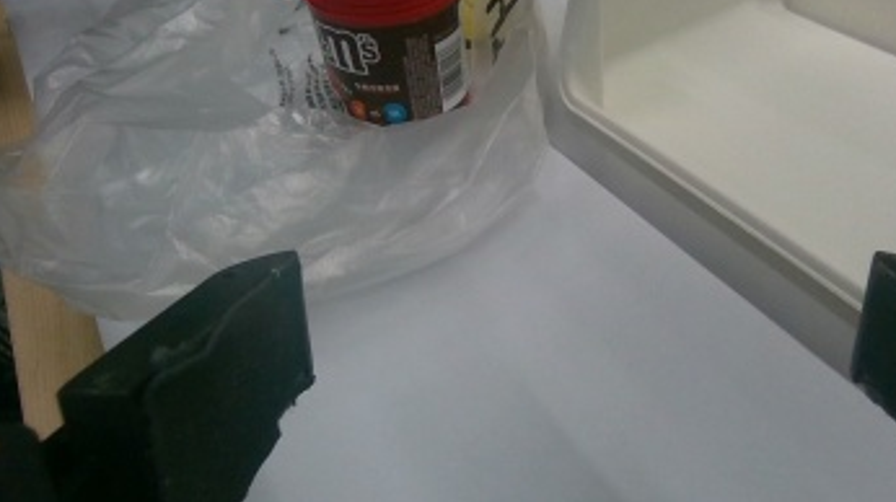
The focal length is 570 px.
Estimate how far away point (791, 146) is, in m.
0.26
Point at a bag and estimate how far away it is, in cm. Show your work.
Pixel: (198, 166)
Opposite edges: (40, 122), (539, 122)
Size in pixels = 539 − 40 = 499 px
Actual size ≈ 17.3 cm
Depth = focal length × actual size / size in pixels = 570 × 17.3 / 499 = 19.8 cm
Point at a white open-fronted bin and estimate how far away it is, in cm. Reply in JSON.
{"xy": [822, 73], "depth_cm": 30.0}
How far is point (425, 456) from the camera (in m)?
0.17
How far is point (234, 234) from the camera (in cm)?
18.7
